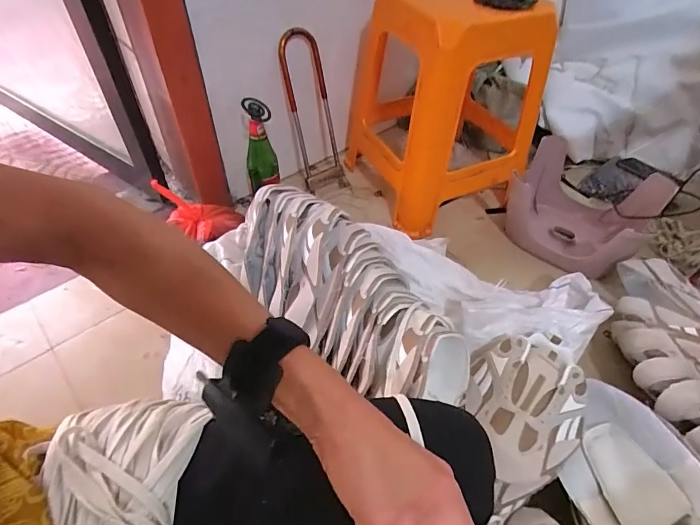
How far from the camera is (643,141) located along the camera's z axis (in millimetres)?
1160

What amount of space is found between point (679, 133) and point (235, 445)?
136.9 centimetres

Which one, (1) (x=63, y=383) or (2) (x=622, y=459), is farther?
(1) (x=63, y=383)

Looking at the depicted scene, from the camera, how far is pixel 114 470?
300 mm

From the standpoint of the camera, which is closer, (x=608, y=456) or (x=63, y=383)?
(x=608, y=456)

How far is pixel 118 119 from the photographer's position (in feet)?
2.63

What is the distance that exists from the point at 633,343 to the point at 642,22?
3.067ft

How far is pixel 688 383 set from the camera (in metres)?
0.63

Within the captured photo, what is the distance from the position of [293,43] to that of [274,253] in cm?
43.0

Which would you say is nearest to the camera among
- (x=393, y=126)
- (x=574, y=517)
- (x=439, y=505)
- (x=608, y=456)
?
(x=439, y=505)

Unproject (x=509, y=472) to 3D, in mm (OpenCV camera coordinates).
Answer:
(196, 257, 519)

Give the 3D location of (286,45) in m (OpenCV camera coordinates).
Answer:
(-0.127, -0.436, 0.840)

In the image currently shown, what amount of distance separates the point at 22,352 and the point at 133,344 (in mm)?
194

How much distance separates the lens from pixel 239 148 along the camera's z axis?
0.90 m

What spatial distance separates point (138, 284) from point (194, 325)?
0.04 meters

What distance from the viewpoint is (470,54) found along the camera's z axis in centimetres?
80.8

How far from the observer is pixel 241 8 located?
0.64m

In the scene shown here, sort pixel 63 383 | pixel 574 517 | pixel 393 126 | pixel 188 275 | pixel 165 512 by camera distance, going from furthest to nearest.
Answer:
pixel 393 126, pixel 63 383, pixel 574 517, pixel 165 512, pixel 188 275

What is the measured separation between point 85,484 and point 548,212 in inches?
41.44

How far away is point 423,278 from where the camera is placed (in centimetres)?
76.4

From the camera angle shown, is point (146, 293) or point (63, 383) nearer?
point (146, 293)

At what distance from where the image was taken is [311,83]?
0.91m

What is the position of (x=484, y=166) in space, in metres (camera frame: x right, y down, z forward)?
(0.311, -0.221, 0.964)
